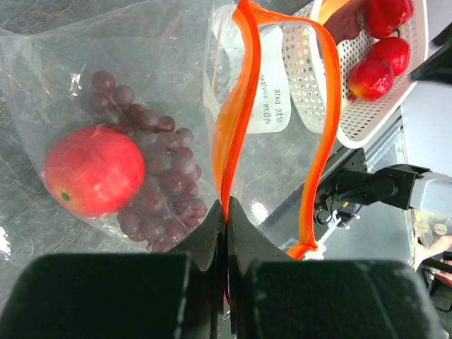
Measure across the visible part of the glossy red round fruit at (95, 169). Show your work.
Real size: about 7.8 cm
Edge pixels: (61, 204), (127, 138)
Size in pixels = sqrt((127 - 61)^2 + (204 - 138)^2) = 93 px
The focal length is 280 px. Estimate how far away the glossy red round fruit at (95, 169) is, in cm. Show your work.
Distance = focal length * real size / size in pixels = 280 * 7.8 / 93 = 23.5 cm
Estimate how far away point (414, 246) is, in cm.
87.1
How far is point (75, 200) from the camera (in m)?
0.222
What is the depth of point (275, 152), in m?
0.448
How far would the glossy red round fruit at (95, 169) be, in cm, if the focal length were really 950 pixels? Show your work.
Distance = focal length * real size / size in pixels = 950 * 7.8 / 93 = 79.7 cm
